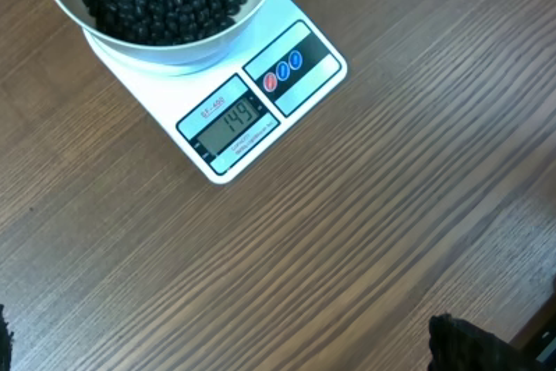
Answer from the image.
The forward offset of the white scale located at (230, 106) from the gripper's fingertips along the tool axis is 28 cm.
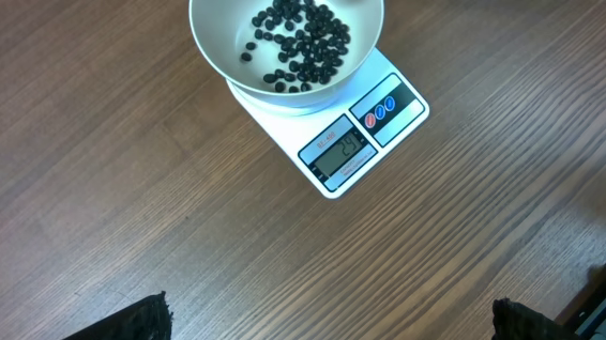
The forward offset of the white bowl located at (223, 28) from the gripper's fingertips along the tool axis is 30 cm.
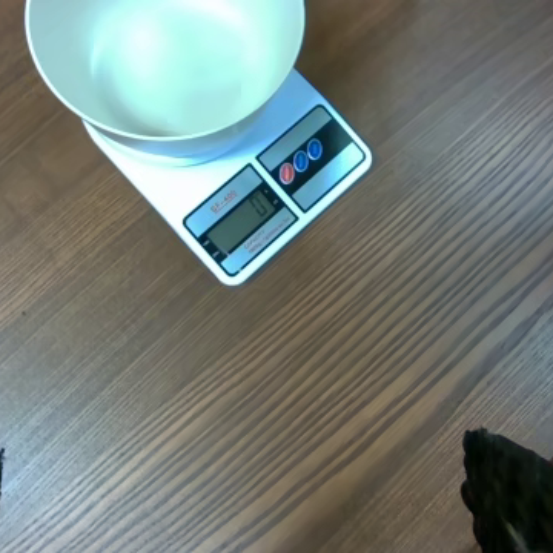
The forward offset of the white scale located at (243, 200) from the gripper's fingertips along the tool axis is 28 cm.
